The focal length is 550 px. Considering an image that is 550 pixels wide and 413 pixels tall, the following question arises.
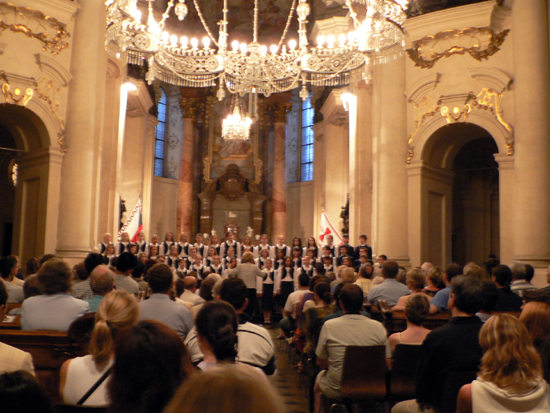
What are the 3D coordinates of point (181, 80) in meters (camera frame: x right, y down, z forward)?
(-1.84, -2.48, 10.96)

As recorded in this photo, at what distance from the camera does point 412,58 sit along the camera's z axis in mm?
12305

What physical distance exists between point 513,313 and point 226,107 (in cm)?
2008

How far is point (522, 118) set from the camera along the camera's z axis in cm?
1062

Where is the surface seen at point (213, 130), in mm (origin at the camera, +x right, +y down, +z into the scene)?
(-2692, -3292, 24203)

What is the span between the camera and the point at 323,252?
13094 mm

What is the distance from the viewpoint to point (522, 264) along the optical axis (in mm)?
6574

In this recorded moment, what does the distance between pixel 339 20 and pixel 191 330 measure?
15.2 metres

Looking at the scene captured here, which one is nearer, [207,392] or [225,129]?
[207,392]

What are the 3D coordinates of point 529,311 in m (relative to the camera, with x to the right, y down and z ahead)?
(1.59, 0.65, 3.47)

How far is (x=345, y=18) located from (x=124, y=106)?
7.27 meters

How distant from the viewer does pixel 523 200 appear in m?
10.5

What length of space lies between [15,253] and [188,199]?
10967 millimetres

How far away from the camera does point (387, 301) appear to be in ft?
20.8

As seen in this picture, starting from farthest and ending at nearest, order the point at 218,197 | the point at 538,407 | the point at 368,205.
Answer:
the point at 218,197, the point at 368,205, the point at 538,407

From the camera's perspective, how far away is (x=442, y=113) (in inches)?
468

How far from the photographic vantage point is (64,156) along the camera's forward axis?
462 inches

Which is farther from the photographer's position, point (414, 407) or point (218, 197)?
point (218, 197)

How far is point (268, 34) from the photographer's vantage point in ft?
76.1

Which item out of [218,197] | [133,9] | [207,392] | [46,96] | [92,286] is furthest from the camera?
[218,197]

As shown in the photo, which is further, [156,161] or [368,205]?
[156,161]

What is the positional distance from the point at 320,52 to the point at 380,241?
480 centimetres

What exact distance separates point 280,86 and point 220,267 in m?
4.56
